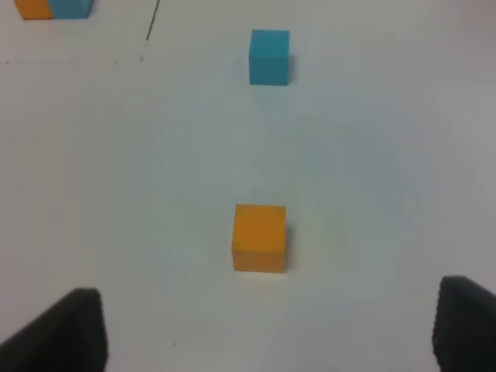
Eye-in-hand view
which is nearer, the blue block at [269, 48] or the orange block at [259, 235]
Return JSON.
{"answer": "orange block"}

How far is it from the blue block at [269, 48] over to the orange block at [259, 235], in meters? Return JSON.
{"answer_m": 0.221}

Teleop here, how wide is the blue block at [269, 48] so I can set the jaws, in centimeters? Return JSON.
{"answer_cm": 4.0}

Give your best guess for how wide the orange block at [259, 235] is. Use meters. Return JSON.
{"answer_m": 0.039}

